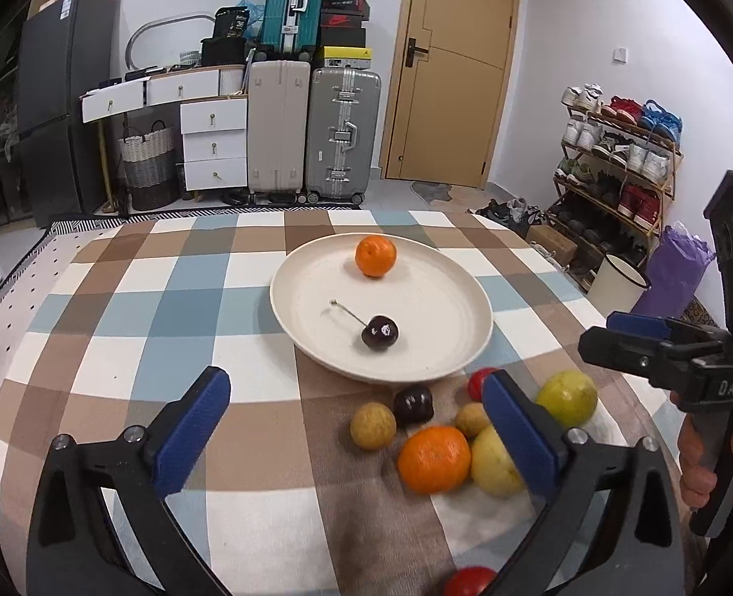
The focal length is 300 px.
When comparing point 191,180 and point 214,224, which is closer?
point 214,224

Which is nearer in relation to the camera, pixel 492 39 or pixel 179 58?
pixel 179 58

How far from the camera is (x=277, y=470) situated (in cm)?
17.5

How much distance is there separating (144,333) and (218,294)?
94mm

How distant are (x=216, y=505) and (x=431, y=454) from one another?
14.2cm

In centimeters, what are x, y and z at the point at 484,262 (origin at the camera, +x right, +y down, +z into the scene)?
(16.8, -4.8, 40.7)

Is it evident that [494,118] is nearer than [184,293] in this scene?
No

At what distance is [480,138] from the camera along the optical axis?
213.3 cm

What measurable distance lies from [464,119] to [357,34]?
3.793 ft

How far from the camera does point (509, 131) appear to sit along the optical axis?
6.851ft

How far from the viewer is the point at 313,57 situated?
1.268 meters

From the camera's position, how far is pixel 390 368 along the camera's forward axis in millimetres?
252

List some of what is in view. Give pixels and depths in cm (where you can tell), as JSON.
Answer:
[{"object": "cream plate", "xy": [442, 357], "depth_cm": 26.5}, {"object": "dark cherry", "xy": [380, 333], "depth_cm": 25.4}, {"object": "shoe rack", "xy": [615, 160]}, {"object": "orange", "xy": [375, 256], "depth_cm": 31.3}]

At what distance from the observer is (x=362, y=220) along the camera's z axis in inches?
18.33

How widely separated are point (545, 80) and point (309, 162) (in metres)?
1.894

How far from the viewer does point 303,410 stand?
0.711 ft

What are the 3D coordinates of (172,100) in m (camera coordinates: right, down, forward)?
(-1.018, -1.029, 1.099)

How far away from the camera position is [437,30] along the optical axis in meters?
1.494
